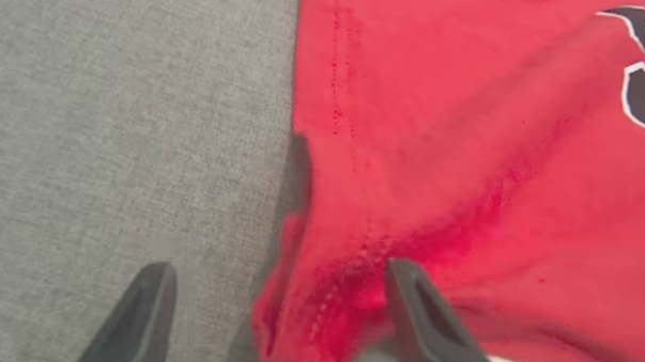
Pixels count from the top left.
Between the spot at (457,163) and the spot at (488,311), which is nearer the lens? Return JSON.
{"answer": "spot at (488,311)"}

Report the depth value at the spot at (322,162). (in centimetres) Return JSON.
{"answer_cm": 13.8}

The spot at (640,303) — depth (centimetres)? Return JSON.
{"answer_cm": 14.6}

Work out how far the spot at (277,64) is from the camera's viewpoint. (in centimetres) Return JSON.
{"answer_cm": 17.3}

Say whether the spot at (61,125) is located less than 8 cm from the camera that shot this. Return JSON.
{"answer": false}

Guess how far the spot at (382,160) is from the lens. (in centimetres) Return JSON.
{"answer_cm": 15.2}

